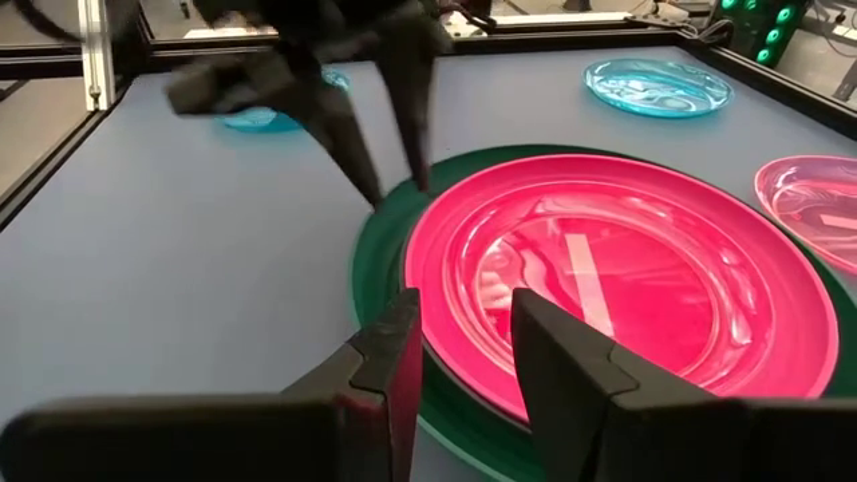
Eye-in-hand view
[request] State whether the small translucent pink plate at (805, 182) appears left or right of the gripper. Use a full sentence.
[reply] With respect to the fingers, the small translucent pink plate at (805, 182) is located on the right.
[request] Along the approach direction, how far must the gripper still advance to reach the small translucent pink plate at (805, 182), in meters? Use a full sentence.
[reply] Measured along the approach axis, the fingertips are short of the small translucent pink plate at (805, 182) by 0.236 m.
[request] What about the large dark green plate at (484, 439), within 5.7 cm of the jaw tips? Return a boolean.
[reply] false
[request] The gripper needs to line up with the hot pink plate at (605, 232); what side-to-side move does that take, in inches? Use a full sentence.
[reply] Lining my fingers up with the hot pink plate at (605, 232) takes a sideways move of 3.7 in to the right.
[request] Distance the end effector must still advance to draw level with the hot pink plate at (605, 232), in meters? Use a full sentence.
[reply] The along-axis distance from the fingertips to the hot pink plate at (605, 232) works out to 0.149 m.
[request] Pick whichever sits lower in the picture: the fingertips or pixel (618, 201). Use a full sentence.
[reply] In the picture, the fingertips appear lower than pixel (618, 201).
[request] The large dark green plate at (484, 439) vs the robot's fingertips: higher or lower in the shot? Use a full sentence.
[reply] The large dark green plate at (484, 439) is lower in the shot.
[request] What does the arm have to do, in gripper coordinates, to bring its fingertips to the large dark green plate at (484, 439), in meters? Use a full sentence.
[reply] You'd move 0.009 m to the right, 0.071 m down and 0.031 m forward.
